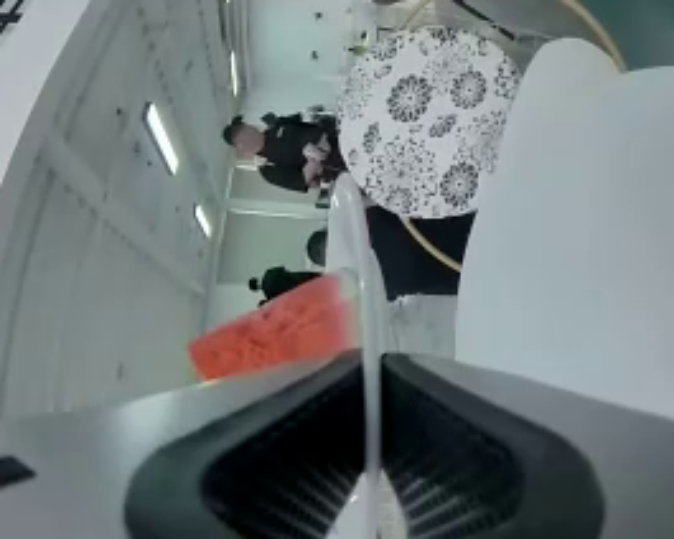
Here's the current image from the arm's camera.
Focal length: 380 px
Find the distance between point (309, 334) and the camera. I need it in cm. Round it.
14 centimeters

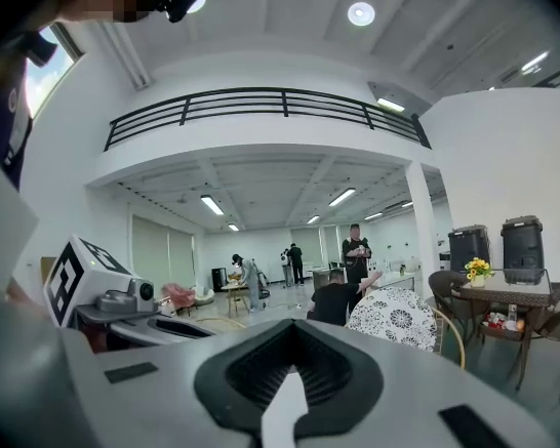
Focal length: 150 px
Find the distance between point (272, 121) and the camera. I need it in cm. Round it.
183 centimeters

